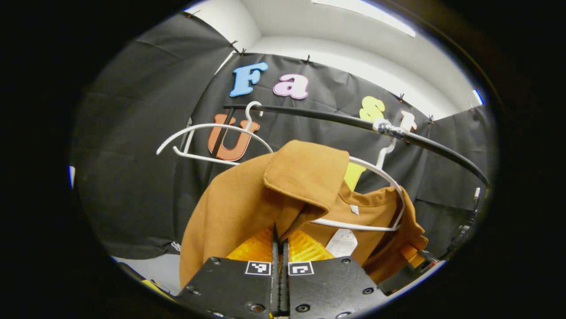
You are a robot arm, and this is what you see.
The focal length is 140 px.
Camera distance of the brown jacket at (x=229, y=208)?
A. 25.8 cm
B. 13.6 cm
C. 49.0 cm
B.
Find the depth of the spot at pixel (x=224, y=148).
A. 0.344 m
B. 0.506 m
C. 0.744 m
C.
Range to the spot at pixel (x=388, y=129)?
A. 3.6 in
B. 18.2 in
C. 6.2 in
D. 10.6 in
C.
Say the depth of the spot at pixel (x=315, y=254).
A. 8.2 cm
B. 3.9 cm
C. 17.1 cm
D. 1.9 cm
A.
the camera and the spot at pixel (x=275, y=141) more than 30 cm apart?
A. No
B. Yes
B.
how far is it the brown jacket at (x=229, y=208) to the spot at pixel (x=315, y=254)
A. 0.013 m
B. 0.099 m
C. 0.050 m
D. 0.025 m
B.
